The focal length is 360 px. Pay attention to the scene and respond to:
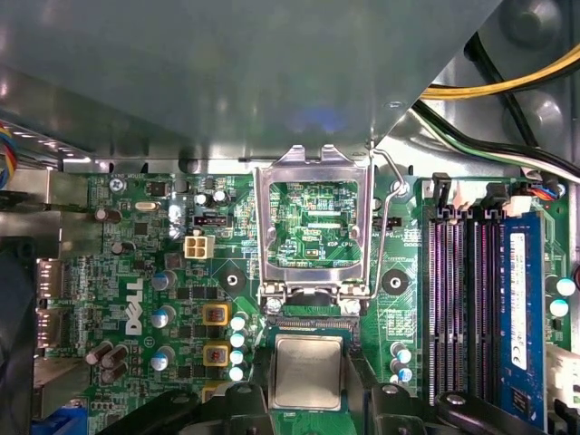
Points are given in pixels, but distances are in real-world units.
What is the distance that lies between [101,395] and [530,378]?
0.610 ft

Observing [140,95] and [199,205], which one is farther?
[199,205]

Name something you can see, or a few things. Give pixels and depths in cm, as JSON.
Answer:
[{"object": "green motherboard", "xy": [136, 273], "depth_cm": 17.0}, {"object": "small square silvery-topped cpu", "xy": [308, 372], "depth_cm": 15.8}]

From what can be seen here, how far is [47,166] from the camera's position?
17.4cm

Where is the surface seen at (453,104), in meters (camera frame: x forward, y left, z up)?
(0.179, -0.082, 0.059)

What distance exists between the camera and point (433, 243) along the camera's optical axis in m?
0.164

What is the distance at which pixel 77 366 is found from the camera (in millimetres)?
158

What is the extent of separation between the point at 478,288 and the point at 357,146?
8.4cm

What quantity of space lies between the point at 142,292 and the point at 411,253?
0.128 meters

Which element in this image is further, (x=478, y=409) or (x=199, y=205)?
(x=199, y=205)

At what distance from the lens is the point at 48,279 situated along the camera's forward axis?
165 mm

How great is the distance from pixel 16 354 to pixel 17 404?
0.016 meters

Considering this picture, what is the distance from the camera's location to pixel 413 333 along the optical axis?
16.6cm

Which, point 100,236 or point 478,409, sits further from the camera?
point 100,236

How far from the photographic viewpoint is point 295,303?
0.165 m

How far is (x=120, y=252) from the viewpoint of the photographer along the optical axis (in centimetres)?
15.5

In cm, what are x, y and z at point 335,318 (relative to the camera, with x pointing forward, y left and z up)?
(16.5, -2.1, -4.5)

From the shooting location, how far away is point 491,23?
0.597ft
